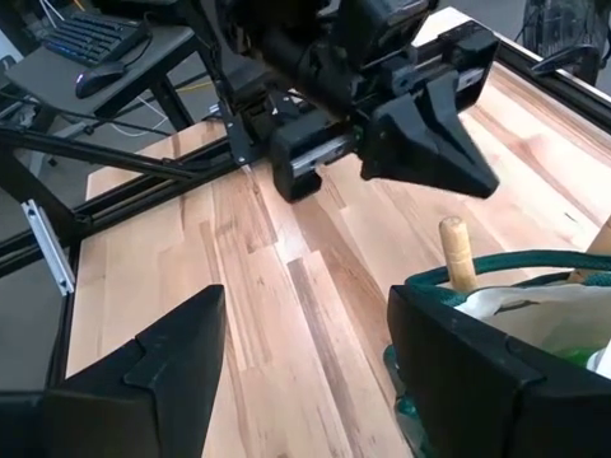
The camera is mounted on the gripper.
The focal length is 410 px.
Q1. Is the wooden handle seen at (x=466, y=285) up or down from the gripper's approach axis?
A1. Down.

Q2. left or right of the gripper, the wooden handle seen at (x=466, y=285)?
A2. Right.

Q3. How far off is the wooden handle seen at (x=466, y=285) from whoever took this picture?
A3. 26.2 cm.

